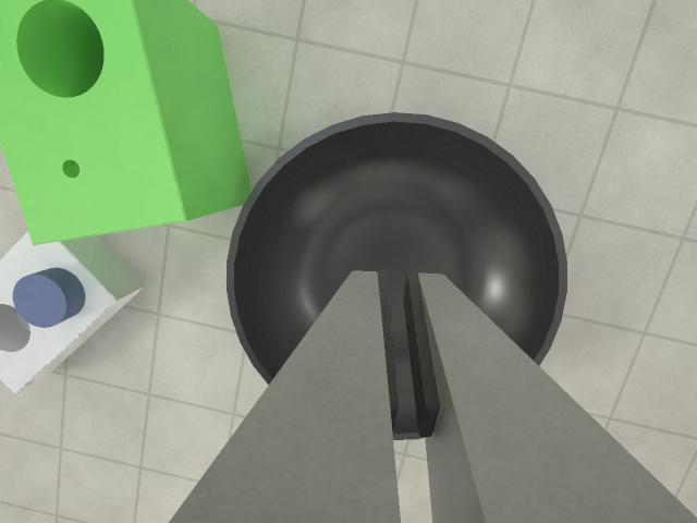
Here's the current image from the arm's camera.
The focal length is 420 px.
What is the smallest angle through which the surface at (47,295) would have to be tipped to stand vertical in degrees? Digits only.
90

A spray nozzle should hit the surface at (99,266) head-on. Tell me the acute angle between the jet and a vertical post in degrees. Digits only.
90

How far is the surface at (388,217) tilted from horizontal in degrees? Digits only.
0

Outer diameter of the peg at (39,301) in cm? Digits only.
2.2

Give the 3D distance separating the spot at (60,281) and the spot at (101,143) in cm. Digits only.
7.9

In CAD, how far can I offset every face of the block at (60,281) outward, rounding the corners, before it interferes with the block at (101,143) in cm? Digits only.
2.5

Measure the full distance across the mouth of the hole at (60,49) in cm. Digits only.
2.4

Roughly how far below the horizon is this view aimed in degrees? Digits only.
77

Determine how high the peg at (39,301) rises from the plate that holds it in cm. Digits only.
1.1

